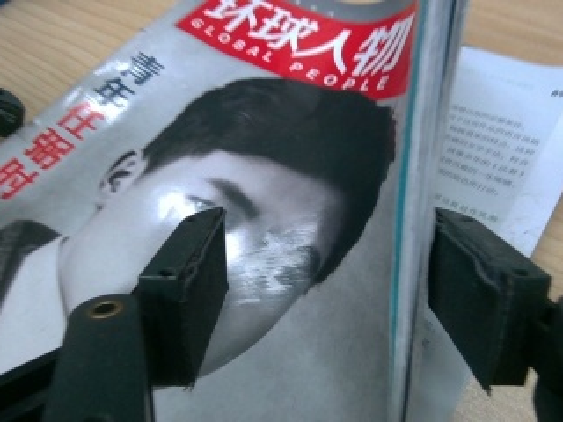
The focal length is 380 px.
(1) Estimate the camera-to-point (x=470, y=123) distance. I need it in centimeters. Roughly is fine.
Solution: 15
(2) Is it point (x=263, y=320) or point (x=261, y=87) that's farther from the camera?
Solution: point (x=261, y=87)
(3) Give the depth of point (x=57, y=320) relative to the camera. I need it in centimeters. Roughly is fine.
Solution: 11
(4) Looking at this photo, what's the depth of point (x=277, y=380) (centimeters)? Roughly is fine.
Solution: 9
